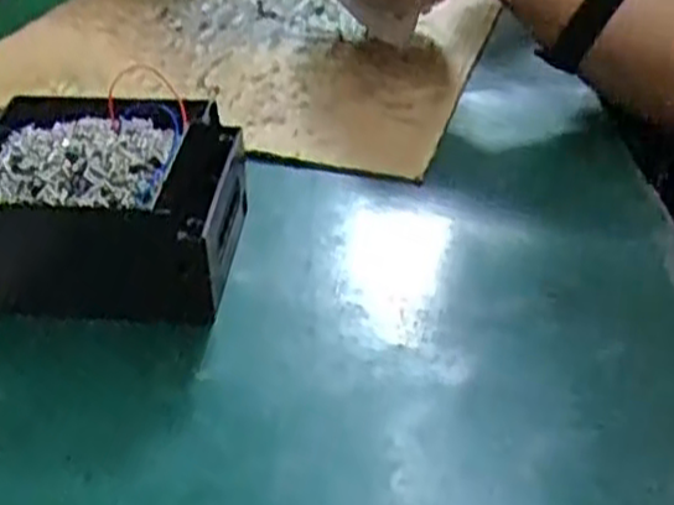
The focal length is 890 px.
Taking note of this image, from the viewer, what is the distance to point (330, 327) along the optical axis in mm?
479

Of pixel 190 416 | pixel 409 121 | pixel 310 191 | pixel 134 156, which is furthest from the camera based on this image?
pixel 409 121

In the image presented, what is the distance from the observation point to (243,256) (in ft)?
1.730

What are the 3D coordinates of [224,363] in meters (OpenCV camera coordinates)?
(-0.057, 0.057, 0.454)

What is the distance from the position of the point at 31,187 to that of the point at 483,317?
0.839 feet

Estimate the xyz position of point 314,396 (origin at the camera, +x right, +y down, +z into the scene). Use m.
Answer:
(-0.011, 0.071, 0.436)

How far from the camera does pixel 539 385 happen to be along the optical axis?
44.6 centimetres

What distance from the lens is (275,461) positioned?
40.4 cm

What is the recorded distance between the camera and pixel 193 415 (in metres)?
0.428

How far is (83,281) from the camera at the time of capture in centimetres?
48.2

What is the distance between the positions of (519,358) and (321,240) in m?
0.150

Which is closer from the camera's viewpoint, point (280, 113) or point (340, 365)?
point (340, 365)

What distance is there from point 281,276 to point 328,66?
36.1 cm

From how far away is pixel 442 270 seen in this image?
52.5 cm

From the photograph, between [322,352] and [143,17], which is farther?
[143,17]

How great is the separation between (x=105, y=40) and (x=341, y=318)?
47.6 cm

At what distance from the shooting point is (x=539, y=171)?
654 mm

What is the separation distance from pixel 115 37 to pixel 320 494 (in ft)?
1.910

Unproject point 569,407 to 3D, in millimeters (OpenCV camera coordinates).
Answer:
(113, 76, 431)

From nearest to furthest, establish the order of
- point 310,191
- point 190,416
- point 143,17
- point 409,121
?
point 190,416, point 310,191, point 409,121, point 143,17

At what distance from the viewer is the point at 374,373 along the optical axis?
452mm

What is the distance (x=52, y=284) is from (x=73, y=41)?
1.335 feet

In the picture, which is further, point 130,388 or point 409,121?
point 409,121
